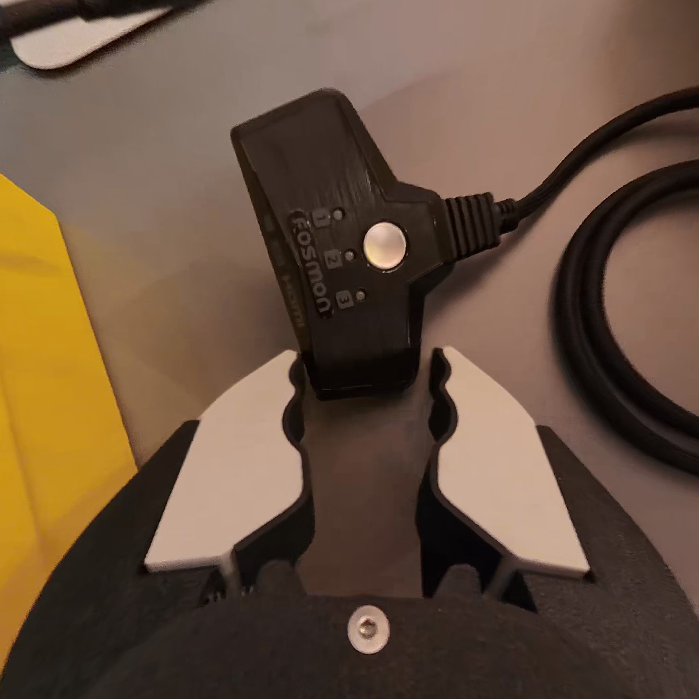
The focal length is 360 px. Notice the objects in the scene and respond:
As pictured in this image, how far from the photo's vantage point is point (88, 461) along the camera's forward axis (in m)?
0.13

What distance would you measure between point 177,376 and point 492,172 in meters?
0.17

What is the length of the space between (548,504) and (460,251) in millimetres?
88

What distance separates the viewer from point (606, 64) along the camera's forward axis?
16.4cm

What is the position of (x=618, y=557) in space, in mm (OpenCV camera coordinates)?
(47, 36, 57)

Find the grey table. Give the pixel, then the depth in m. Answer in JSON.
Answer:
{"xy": [524, 79], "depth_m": 0.170}

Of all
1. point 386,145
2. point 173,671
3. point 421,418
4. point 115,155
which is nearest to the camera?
point 173,671

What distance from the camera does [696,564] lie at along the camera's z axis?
107 millimetres

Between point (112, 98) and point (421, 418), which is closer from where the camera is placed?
point (421, 418)

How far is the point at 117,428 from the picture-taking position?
156 millimetres

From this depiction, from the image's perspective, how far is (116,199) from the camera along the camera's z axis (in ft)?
0.64

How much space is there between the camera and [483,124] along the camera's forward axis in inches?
6.61

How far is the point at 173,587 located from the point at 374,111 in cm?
19.9

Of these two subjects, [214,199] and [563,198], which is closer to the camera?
[563,198]

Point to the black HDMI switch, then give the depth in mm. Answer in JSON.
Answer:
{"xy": [338, 250], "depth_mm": 118}

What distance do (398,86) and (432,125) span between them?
28 mm

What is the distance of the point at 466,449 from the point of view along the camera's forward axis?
0.265 feet

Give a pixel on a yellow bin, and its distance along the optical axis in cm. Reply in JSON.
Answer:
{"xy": [5, 319], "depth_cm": 13.1}

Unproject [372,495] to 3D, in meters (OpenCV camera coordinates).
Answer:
(0.010, 0.058, 0.134)

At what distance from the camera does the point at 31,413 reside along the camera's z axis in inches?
4.76
